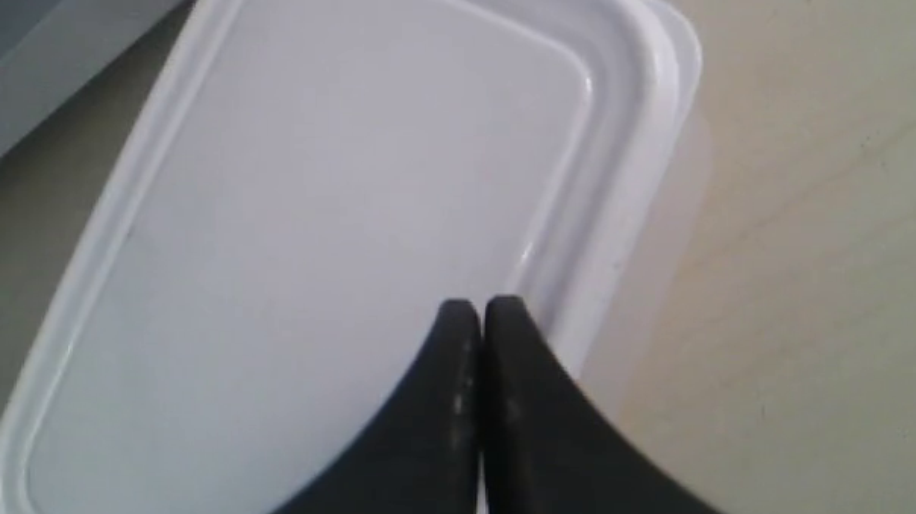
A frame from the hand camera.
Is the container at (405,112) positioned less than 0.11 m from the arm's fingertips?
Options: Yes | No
Yes

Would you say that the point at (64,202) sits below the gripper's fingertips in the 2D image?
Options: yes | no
no

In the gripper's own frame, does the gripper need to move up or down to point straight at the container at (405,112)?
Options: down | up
up

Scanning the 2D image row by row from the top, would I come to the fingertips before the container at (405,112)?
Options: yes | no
no

